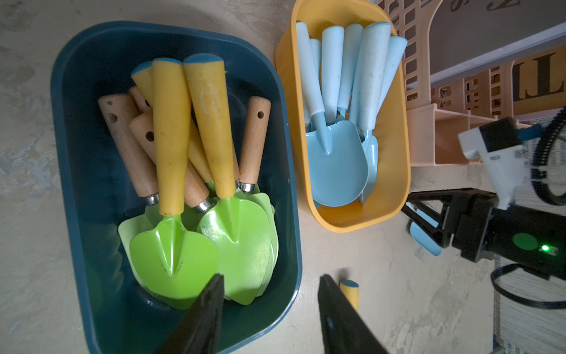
- What depth would a depth sensor at the camera report for the yellow box?
- 0.263 m, roughly.
- Tell me if point column 381, row 47 is nearer to the camera than 0.09 m. Answer yes or no.
- No.
